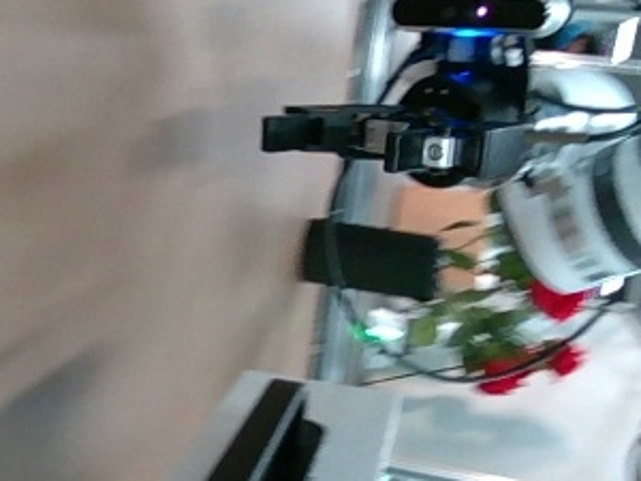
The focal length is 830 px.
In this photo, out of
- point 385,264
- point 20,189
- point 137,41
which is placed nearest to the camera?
point 20,189

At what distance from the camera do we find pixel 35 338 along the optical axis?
1.388 feet

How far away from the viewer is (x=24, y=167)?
38.9 cm

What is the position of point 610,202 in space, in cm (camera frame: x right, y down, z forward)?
(19.5, -2.5, 59.9)

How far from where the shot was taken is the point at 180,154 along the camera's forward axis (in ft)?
2.053

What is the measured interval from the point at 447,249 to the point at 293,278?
0.747ft

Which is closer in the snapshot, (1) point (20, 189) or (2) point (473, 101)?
(1) point (20, 189)

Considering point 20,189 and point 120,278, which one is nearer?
point 20,189

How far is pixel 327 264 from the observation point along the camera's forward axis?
123.7cm

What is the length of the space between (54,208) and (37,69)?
7.5cm

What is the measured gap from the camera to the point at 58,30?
1.328 feet

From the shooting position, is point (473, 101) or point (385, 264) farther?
point (385, 264)

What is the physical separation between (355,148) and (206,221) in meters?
0.166

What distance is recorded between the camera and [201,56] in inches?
25.15

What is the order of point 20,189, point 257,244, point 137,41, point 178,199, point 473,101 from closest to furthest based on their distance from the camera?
1. point 20,189
2. point 137,41
3. point 473,101
4. point 178,199
5. point 257,244

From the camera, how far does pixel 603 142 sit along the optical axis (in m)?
0.608

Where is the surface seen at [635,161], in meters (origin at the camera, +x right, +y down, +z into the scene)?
(0.207, -0.051, 0.589)

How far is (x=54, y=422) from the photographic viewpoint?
462 millimetres

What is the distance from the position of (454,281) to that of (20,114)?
951 mm

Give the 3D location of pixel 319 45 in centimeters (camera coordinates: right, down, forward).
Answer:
(-0.5, -26.3, 116.5)

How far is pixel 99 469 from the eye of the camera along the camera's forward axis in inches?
21.45

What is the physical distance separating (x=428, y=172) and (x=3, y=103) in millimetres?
286

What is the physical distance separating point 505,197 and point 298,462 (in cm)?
36.7
